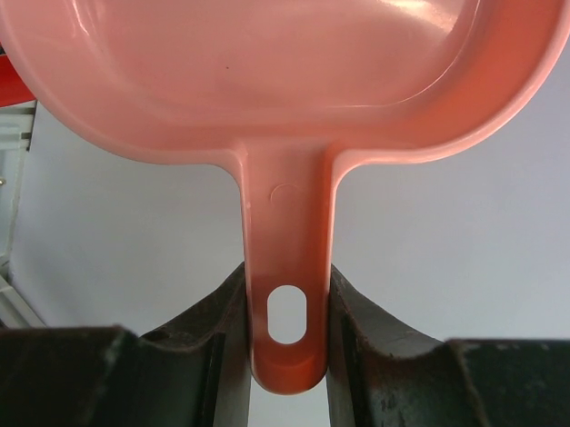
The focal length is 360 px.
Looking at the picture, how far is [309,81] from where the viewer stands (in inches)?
4.58

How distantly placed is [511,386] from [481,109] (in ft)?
0.271

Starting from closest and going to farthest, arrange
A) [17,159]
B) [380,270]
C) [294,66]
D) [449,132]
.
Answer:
[449,132] < [294,66] < [380,270] < [17,159]

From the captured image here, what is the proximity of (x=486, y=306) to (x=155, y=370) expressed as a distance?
283mm

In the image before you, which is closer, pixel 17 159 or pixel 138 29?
pixel 138 29

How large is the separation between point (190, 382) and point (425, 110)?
9.9 centimetres

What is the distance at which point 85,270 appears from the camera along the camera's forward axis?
39.4 cm

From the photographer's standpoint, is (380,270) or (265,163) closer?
(265,163)

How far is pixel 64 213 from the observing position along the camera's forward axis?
0.389 m

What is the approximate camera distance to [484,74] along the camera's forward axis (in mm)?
101

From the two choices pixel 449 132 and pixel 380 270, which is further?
pixel 380 270

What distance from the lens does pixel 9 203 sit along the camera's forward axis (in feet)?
1.394

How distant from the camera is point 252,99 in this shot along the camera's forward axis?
4.62 inches

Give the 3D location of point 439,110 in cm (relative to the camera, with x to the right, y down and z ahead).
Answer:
(4.6, -3.1, 10.6)

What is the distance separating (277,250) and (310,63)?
0.199 ft

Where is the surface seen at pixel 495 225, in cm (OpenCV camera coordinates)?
(15.2, 0.9, 25.4)

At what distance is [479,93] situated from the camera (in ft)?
0.325

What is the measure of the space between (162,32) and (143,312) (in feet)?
1.035

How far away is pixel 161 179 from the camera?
312mm

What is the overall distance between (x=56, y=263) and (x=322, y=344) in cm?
41.4

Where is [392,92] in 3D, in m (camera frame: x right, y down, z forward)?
(0.035, -0.040, 0.116)

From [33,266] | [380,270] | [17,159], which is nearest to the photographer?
[380,270]

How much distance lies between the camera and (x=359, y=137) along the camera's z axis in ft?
0.330
